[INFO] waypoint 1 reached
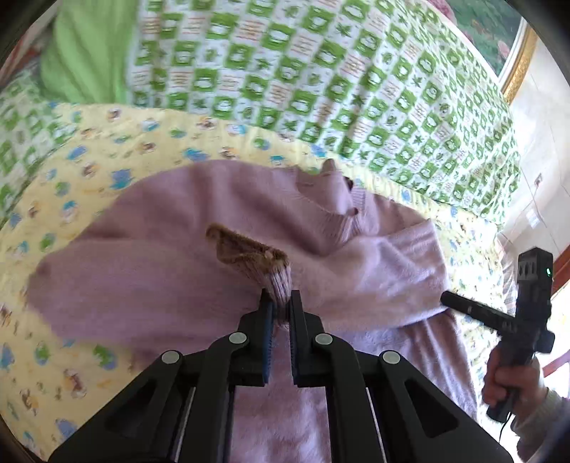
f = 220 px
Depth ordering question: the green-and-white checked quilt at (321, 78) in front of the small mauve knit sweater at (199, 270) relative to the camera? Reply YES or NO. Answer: NO
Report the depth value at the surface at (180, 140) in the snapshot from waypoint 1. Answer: about 282mm
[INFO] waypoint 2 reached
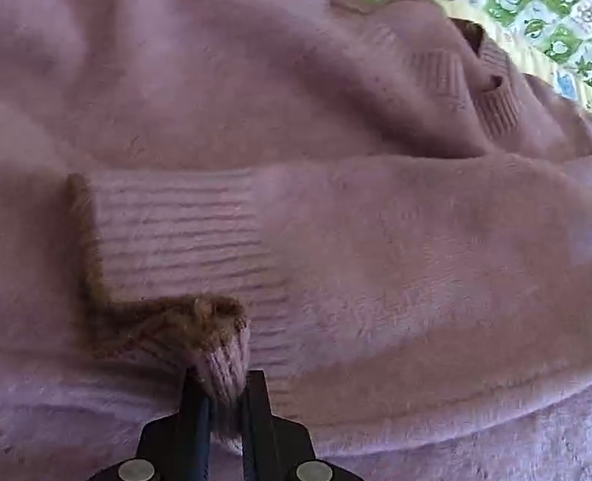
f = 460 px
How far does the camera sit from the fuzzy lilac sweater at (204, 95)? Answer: about 174mm
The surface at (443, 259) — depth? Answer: about 177mm
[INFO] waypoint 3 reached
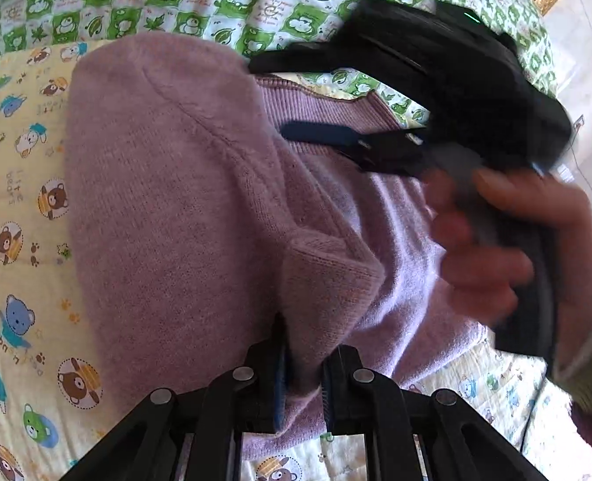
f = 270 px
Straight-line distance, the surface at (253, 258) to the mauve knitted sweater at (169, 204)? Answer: about 50mm
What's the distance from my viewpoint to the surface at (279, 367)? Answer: about 75mm
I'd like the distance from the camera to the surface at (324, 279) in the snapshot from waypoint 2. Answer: about 151mm
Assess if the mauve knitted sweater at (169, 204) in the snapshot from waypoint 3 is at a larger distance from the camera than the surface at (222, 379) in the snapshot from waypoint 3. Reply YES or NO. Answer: YES
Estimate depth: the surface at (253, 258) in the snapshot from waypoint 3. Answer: about 125mm
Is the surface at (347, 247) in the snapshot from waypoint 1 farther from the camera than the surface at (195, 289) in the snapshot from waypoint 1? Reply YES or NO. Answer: YES
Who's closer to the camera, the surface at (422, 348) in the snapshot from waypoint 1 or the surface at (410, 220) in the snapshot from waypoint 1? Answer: the surface at (422, 348) in the snapshot from waypoint 1
